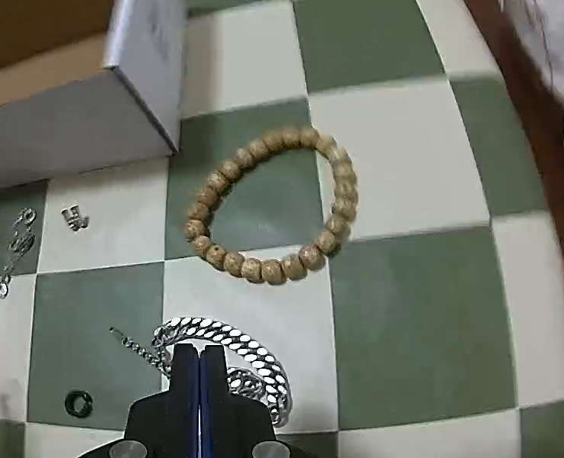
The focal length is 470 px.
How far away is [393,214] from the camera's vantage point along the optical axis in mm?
202

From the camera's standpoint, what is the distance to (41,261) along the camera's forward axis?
0.736 ft

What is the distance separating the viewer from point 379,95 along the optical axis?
22.5 cm

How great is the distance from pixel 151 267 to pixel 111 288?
0.074 feet

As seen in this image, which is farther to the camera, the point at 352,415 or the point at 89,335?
the point at 89,335

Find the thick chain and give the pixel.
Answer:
(255, 353)

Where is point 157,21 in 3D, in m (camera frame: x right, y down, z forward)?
(-0.060, -0.107, 0.218)

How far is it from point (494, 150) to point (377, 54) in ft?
0.26

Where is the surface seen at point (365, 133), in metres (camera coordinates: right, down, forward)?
(0.040, -0.045, 0.219)

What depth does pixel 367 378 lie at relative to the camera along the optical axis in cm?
17.8

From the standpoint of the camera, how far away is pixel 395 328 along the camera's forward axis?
183mm

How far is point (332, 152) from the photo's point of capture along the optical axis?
0.21m

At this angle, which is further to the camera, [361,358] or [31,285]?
[31,285]

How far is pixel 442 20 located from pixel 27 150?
237mm

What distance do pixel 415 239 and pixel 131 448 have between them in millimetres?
151

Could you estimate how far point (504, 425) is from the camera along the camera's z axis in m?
0.16

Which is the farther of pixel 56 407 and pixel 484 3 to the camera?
pixel 484 3

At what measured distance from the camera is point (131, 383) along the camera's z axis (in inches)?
7.58
